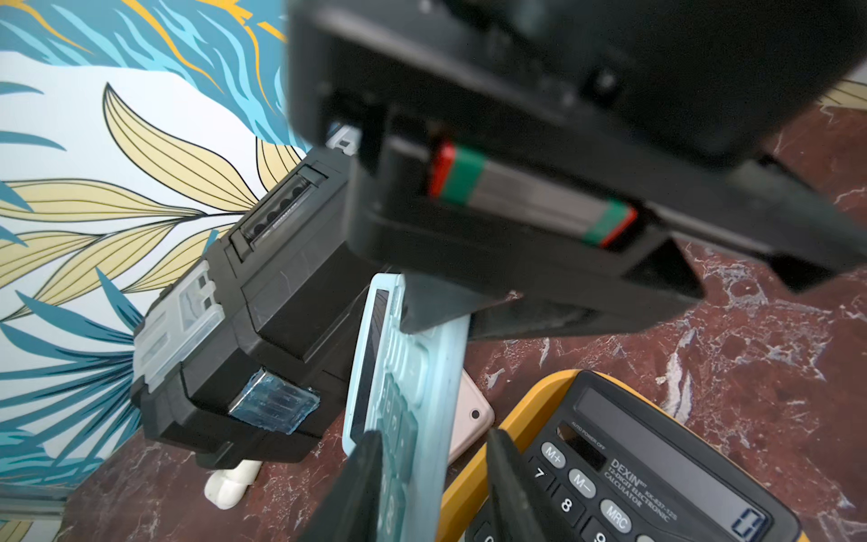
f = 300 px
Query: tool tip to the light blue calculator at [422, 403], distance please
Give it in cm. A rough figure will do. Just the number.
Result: 1
